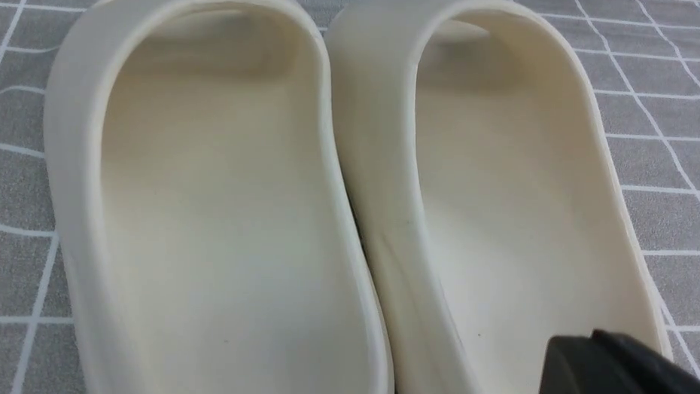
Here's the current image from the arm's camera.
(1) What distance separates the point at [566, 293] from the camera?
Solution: 25.0 centimetres
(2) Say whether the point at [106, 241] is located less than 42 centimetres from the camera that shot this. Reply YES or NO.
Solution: YES
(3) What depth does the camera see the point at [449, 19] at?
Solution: 24.5 centimetres
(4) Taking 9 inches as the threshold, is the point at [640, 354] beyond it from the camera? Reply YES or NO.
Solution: NO
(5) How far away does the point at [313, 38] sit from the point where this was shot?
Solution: 24.5 centimetres
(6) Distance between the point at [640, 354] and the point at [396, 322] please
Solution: 11.0 centimetres
